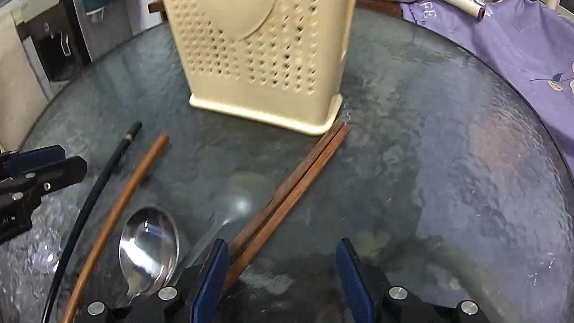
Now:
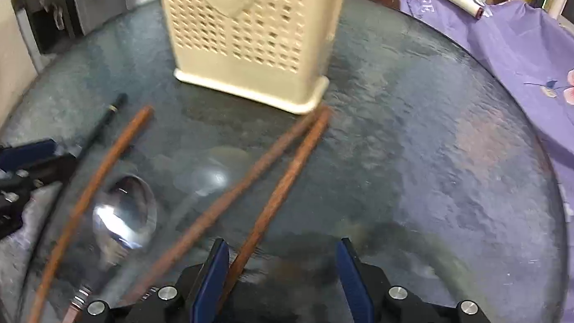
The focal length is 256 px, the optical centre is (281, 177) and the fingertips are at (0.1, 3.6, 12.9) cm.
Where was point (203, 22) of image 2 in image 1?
[214, 46]
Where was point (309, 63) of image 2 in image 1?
[323, 82]
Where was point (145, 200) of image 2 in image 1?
[168, 232]
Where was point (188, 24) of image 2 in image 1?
[200, 49]
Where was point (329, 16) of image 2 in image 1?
[340, 34]
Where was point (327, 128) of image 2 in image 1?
[344, 147]
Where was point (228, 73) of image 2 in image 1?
[243, 97]
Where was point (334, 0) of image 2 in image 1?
[344, 17]
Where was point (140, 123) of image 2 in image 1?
[156, 151]
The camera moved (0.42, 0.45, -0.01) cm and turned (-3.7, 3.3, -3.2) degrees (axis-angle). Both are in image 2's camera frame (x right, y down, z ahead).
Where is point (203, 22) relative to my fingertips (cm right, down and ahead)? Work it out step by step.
Match in image 1: (214, 46)
Lens distortion: too large to triangulate
Depth ~ 15.9 cm
Right of the camera ~ -5.8 cm
Down from the camera ~ -11.6 cm
From the fingertips = (right, down, depth) - fingertips = (-5.8, -11.6, 15.9) - (0.1, 3.6, 12.9) = (-5.9, -15.2, 3.0) cm
If I closed now, would that point be between the fingertips? no
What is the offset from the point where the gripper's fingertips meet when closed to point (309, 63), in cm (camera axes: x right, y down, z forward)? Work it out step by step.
Match in image 1: (323, 82)
Lens distortion: small
With the camera's turn undone = (323, 82) rotated by (3.7, -3.3, 3.2) degrees = (315, 66)
Parallax in x = 315 - 309 = 6 px, too small to triangulate
Depth ~ 15.8 cm
Right of the camera ~ 1.9 cm
Down from the camera ~ -7.6 cm
From the fingertips = (right, down, depth) - fingertips = (1.9, -7.6, 15.8) - (0.1, 3.6, 12.9) = (1.8, -11.2, 2.9) cm
If I closed now, would that point be between the fingertips? no
